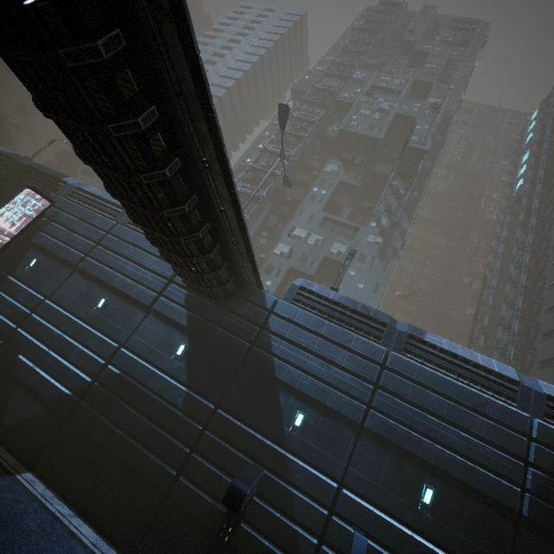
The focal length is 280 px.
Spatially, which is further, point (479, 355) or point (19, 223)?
point (19, 223)

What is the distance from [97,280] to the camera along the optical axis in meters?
16.4

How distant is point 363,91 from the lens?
40969 millimetres

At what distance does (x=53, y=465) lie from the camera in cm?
1209

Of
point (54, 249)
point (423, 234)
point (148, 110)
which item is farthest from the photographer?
point (423, 234)

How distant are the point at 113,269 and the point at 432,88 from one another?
4891 centimetres

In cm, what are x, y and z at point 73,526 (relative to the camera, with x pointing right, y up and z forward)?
(-771, -945, 1048)

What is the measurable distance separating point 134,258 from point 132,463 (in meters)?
10.6

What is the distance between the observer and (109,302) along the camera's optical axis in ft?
51.3

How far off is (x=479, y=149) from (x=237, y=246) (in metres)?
84.5

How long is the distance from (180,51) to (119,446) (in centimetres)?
1444

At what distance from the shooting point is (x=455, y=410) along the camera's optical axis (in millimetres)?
11742

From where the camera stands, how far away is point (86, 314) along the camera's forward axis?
15383mm

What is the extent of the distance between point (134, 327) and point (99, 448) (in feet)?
18.1

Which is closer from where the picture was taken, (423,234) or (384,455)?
(384,455)

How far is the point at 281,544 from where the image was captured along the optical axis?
1017cm

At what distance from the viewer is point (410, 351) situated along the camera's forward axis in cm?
1369

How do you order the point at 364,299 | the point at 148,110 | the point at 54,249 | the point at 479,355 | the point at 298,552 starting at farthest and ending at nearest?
the point at 364,299, the point at 54,249, the point at 479,355, the point at 298,552, the point at 148,110

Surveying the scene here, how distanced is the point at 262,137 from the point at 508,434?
145 ft

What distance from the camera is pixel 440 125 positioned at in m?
41.3

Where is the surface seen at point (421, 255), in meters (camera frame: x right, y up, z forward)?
(31.21, 4.57, 59.62)

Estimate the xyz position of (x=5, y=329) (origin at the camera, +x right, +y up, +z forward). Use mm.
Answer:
(-14787, -2854, 15094)

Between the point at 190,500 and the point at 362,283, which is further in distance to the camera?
the point at 362,283
